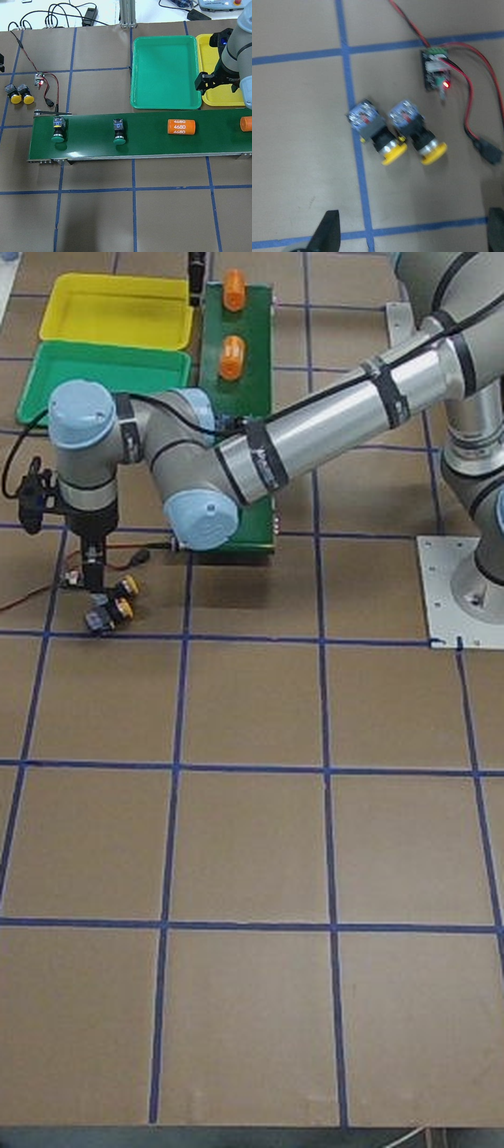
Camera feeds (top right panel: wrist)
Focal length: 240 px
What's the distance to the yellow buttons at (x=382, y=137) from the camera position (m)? 0.292
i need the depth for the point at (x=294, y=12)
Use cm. 32.3
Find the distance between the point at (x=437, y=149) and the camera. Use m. 0.291
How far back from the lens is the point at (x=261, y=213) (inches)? 13.0
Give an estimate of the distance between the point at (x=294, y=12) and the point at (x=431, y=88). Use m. 0.204
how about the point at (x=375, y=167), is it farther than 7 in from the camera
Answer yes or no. yes
